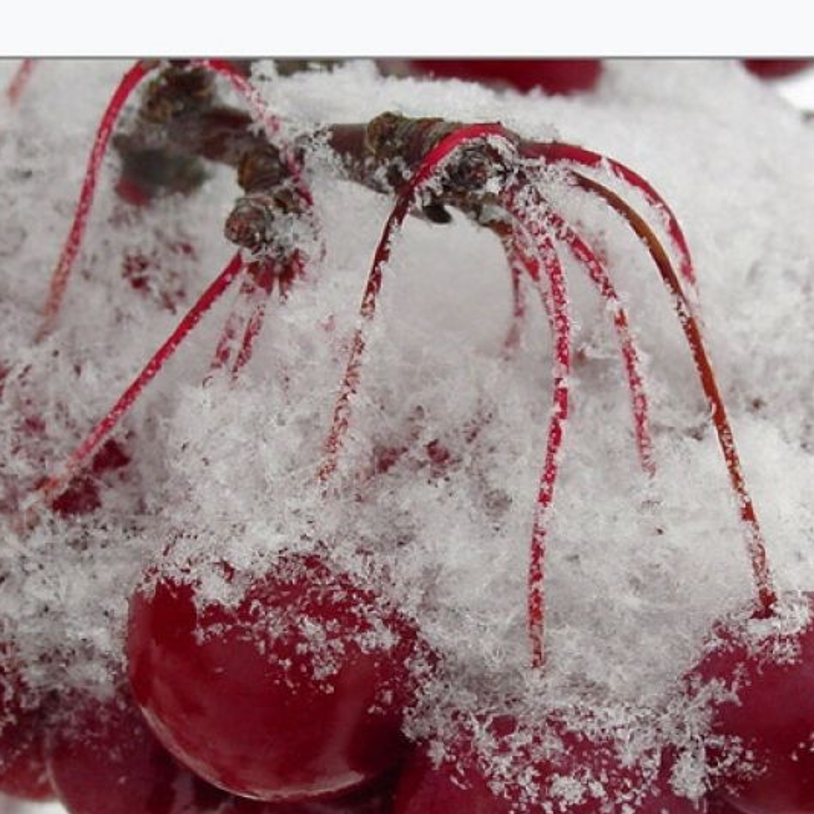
### In this picture, how far from the camera is the red stem at (558, 419)?
[A] 10 centimetres
[B] 4 centimetres
[C] 15 centimetres
[D] 6 centimetres
A

### Tell me the distance from the viewpoint to the cluster of red berries at (333, 729).
[A] 10 centimetres
[B] 17 centimetres
A

